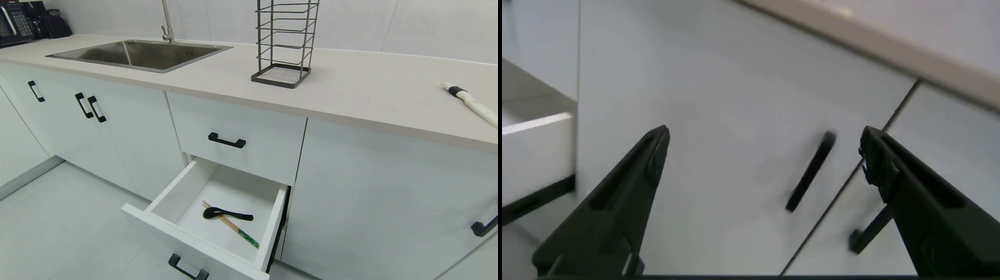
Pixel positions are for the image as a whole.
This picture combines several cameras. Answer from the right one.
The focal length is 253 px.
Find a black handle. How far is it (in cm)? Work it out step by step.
Position in the image: (809, 183)
Edges: (789, 211), (833, 131)
Apparent size = √((833 - 789)² + (211 - 131)²) = 91 px
Actual size ≈ 10.1 cm
Depth = focal length × actual size / apparent size = 253 × 10.1 / 91 = 28.1 cm
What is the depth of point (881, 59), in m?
0.22
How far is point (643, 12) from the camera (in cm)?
28.8
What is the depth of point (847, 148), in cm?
26.2
